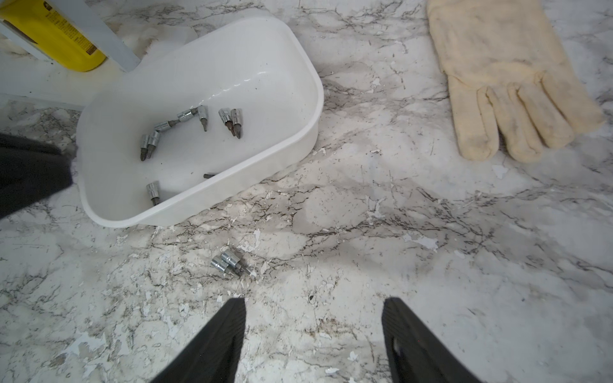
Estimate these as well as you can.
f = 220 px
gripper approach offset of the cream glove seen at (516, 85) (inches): 8
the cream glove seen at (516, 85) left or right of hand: right
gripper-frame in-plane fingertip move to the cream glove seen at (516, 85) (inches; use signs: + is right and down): 9, -3
